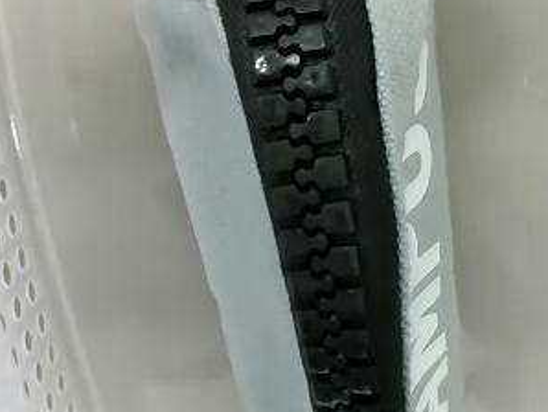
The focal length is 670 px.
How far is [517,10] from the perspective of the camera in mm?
195

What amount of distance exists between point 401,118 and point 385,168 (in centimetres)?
1.1

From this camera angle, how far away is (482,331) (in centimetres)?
23.0

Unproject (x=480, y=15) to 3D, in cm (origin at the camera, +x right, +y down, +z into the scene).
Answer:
(6.3, -6.0, 19.6)

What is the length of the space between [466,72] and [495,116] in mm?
18

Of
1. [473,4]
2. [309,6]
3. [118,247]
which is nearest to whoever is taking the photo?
[309,6]

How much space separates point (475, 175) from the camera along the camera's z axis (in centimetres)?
21.3

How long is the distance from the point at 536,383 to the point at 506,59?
12.4 cm

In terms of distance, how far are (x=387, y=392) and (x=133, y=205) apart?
121mm

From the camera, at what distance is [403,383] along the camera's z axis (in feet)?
0.403

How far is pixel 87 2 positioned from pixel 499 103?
133mm

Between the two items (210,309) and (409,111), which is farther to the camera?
(210,309)

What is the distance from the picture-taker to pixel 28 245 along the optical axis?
0.703 feet

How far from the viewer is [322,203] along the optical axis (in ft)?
0.380

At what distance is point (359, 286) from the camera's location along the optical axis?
0.389ft

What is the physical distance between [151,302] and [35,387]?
0.163 ft

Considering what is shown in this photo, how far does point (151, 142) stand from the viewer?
21.0cm

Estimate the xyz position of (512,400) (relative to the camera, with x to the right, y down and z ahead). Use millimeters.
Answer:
(92, 74, 240)

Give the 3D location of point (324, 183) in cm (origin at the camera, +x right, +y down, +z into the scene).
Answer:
(0.9, -0.4, 11.5)

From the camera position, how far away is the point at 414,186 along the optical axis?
12.5cm

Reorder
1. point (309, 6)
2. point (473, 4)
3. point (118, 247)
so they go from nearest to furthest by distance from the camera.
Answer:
point (309, 6) → point (473, 4) → point (118, 247)

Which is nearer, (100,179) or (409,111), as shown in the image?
(409,111)
